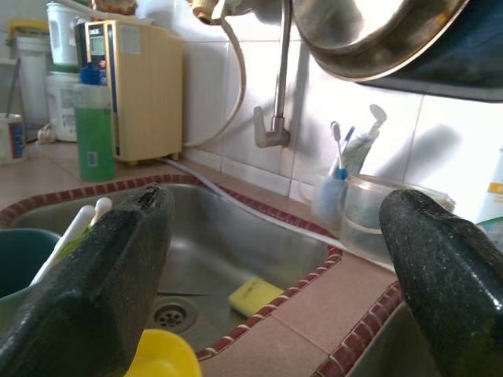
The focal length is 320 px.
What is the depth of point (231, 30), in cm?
45.7
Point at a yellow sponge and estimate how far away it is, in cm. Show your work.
Location: (255, 294)
Edge pixels: (235, 309), (269, 283)
Size in pixels = √((269 - 235)² + (309 - 283)²) = 43 px
Physical size ≈ 7.1 cm
Distance from the camera = focal length × physical size / size in pixels = 320 × 7.1 / 43 = 52.8 cm
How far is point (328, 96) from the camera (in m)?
0.520
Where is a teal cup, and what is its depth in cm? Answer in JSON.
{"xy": [25, 247], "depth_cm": 21.5}
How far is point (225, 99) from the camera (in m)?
0.675
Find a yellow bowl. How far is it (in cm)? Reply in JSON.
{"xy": [165, 355], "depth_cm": 16.7}
